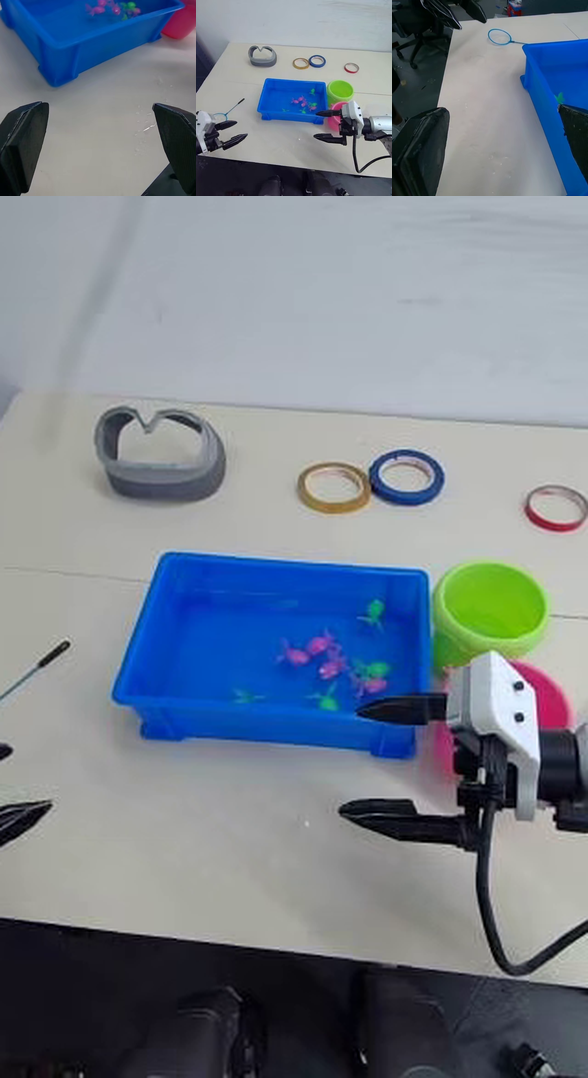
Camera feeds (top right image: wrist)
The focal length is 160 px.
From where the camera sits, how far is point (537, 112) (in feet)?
0.937

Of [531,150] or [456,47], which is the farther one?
[456,47]

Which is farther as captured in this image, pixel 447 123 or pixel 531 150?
pixel 531 150

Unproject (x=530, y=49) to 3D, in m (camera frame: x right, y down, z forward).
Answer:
(0.076, -0.090, 0.298)

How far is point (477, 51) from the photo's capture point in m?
0.464

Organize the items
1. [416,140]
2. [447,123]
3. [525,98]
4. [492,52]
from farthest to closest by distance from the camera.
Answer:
1. [492,52]
2. [525,98]
3. [447,123]
4. [416,140]

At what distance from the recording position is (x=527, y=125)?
0.902ft

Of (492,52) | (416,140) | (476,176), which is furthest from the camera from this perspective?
(492,52)

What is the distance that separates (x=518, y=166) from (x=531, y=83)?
0.148 m

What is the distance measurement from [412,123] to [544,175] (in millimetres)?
208

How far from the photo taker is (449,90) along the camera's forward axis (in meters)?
0.357

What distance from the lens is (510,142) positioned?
258mm

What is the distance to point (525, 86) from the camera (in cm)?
32.1

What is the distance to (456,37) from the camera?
0.533 m

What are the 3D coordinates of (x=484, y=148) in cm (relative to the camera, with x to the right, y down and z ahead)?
(-0.9, 7.9, 25.4)

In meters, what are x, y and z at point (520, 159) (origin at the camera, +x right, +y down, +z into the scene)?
(0.045, 0.092, 0.237)

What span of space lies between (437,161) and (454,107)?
0.252 metres

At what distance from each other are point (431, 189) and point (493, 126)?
8.56 inches

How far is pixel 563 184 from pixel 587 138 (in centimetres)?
17.8

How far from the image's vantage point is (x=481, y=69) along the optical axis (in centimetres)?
40.2

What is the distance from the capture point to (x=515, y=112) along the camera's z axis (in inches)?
11.66

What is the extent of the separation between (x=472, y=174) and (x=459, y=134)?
0.233 feet

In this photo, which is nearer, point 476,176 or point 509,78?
point 476,176
